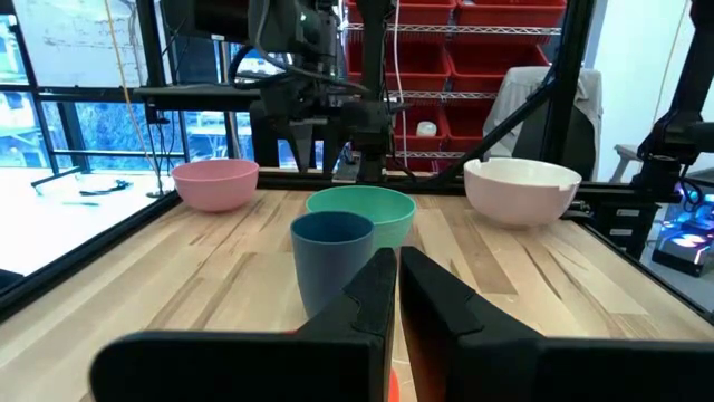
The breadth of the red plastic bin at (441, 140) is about 0.254 meters.
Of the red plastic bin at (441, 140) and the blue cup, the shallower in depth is the blue cup.
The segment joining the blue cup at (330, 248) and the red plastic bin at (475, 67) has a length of 2.112 meters.
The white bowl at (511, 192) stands 0.088 meters high.
